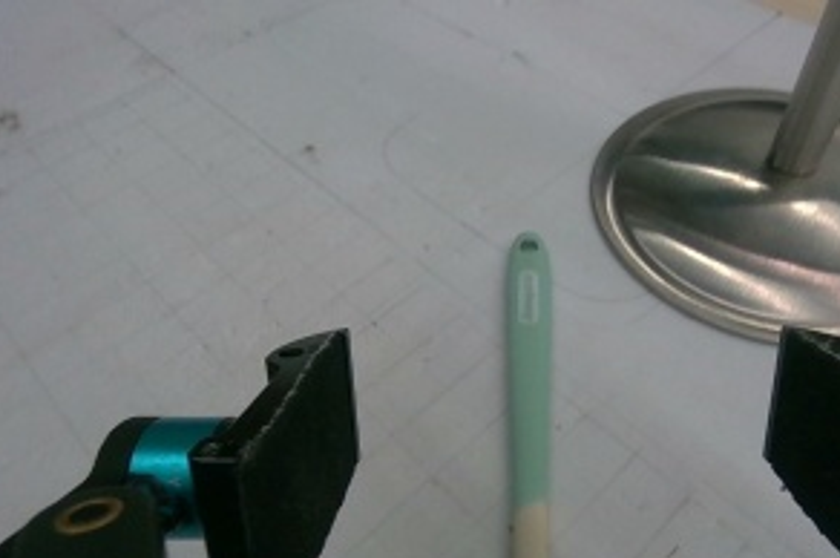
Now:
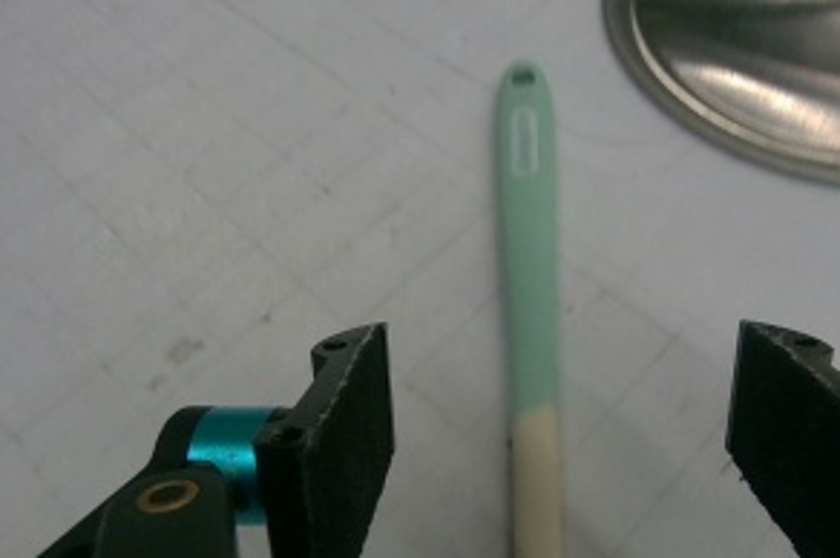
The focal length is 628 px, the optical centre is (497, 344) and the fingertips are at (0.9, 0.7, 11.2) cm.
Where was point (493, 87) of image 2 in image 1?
[505, 250]
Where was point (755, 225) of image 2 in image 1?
[700, 368]
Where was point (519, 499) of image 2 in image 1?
out of view
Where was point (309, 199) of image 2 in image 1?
[361, 330]
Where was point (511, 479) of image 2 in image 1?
[512, 555]
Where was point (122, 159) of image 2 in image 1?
[213, 289]
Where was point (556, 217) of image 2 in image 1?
[551, 356]
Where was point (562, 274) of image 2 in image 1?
[554, 401]
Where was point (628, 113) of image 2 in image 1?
[607, 276]
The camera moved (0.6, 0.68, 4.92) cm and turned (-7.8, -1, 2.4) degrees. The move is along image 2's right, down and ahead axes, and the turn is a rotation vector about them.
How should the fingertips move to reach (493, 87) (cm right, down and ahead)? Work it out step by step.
Match in image 1: (505, 250)
Lens distortion: small
With the camera's turn undone = (505, 250) rotated by (7.8, 1, -2.4) degrees = (510, 160)
Disparity in y = 160 - 87 = 73 px
Pixels from centre = 160 - 344 = -184 px
Depth = (focal length × move down - pixels from centre × move ahead) / disparity = (628 × 0.68 - (-184) × 4.92) / 73 = (427.04 - (-905.28)) / 73 = 1332.32 / 73 = 18.3 cm
Right of the camera = (x - centre x) × depth / focal length = (493 - 497) × 18.3 / 628 = -0.1 cm
Down from the camera = (y - centre y) × depth / focal length = (87 - 344) × 18.3 / 628 = -7.5 cm
From the fingertips = (right, down, depth) - fingertips = (-0.1, -7.5, 18.3) - (0.9, 0.7, 11.2) = (-1.0, -8.2, 7.1) cm
Between the fingers? no
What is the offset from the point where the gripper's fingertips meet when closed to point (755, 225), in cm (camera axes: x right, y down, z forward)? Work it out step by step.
Match in image 1: (700, 368)
Lens distortion: small
With the camera's turn undone = (700, 368) rotated by (7.8, 1, -2.4) degrees = (712, 273)
Disparity in y = 273 - 225 = 48 px
Pixels from centre = 273 - 344 = -71 px
Depth = (focal length × move down - pixels from centre × move ahead) / disparity = (628 × 0.68 - (-71) × 4.92) / 48 = (427.04 - (-349.32)) / 48 = 776.36 / 48 = 16.2 cm
Right of the camera = (x - centre x) × depth / focal length = (755 - 497) × 16.2 / 628 = 6.7 cm
Down from the camera = (y - centre y) × depth / focal length = (225 - 344) × 16.2 / 628 = -3.1 cm
From the fingertips = (right, down, depth) - fingertips = (6.7, -3.1, 16.2) - (0.9, 0.7, 11.2) = (5.8, -3.8, 5.0) cm
Between the fingers? no
